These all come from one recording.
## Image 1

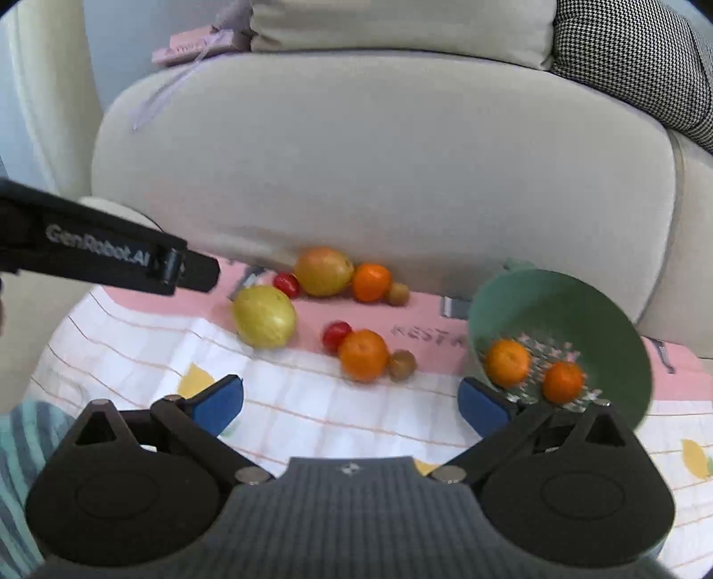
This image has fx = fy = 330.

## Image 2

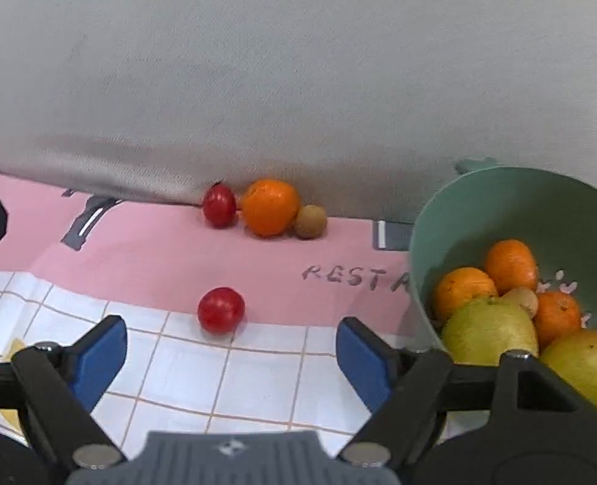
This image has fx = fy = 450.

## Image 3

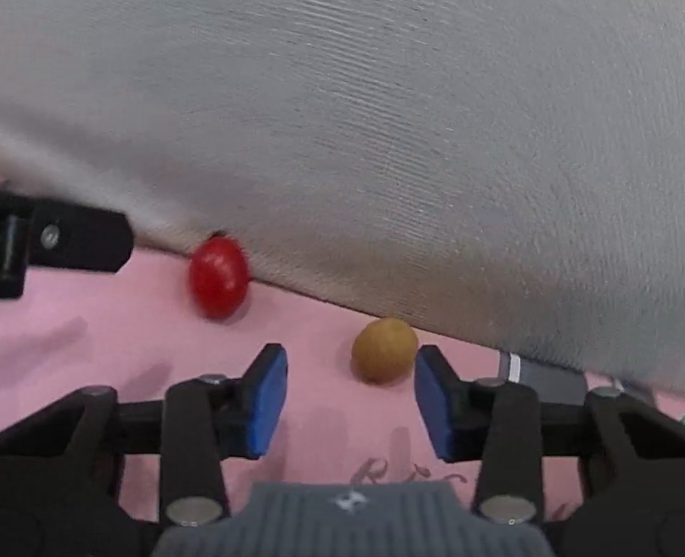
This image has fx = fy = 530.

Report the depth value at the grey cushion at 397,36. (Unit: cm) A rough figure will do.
19

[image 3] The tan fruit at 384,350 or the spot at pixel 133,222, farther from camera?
spot at pixel 133,222

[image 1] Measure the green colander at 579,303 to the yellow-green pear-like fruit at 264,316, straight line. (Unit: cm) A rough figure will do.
30

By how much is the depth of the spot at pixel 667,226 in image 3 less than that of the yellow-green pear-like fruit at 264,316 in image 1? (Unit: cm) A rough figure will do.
8

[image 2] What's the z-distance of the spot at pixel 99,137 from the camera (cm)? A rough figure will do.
37

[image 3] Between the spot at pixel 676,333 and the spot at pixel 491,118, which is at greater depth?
spot at pixel 676,333

